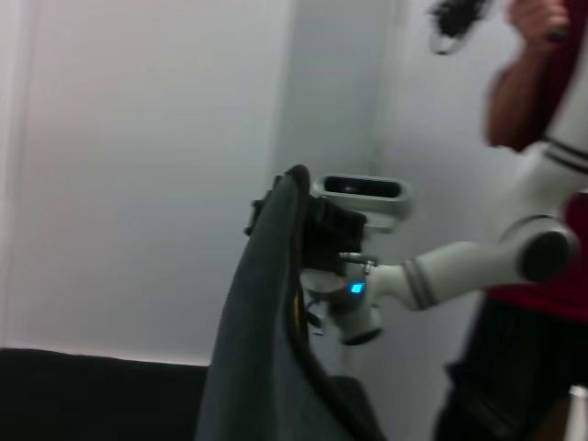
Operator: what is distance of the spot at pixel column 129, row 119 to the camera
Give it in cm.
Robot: 85.8
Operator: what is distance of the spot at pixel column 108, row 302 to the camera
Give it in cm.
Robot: 89.7
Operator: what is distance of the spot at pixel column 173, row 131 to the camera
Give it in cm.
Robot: 86.8
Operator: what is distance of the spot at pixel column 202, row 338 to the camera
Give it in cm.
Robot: 92.6
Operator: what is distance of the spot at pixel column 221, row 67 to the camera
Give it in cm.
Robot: 86.4
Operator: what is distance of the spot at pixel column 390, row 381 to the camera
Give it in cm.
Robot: 105.5
